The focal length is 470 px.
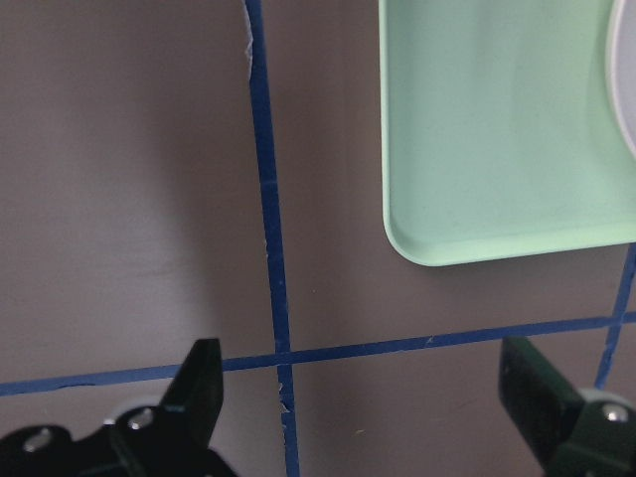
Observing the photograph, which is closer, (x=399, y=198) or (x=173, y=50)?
(x=173, y=50)

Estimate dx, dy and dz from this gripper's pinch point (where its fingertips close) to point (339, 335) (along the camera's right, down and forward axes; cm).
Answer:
(-0.3, 2.6, 14.5)

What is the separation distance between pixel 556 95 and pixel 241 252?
7.84 inches

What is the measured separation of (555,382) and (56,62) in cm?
24.5

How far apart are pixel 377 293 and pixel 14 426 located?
0.249 meters

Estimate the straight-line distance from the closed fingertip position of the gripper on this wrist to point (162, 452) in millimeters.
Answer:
83

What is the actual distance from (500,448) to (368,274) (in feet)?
0.650

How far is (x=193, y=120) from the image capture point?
240mm

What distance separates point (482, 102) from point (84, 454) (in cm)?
24.1

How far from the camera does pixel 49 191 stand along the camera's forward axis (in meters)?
0.244

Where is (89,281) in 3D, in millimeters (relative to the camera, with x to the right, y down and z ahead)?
(-136, 26, 267)

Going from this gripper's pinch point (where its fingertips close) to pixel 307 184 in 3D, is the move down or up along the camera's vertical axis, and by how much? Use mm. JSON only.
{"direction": "up", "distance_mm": 68}

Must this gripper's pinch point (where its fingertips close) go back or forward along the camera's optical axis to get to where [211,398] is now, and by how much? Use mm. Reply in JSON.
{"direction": "back", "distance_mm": 28}

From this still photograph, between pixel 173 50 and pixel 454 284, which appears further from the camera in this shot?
pixel 454 284

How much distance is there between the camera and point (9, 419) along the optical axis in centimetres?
29.6

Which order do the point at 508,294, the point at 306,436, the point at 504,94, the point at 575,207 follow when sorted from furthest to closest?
the point at 306,436
the point at 508,294
the point at 575,207
the point at 504,94

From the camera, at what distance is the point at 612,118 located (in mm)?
268

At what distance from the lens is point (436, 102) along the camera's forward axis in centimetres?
25.2

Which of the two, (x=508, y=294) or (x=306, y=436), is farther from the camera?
(x=306, y=436)

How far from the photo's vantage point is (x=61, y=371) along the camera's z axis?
0.287m

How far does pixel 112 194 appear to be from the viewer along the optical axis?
0.817 feet

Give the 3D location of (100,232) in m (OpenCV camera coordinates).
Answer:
(-0.124, -0.003, 0.256)

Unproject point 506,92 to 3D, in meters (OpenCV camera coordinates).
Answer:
(0.099, -0.079, 0.255)

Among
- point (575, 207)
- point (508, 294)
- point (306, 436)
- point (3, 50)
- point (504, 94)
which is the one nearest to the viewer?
point (3, 50)

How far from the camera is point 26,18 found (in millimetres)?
212

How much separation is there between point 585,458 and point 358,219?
201 mm

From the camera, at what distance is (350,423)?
33.5 centimetres
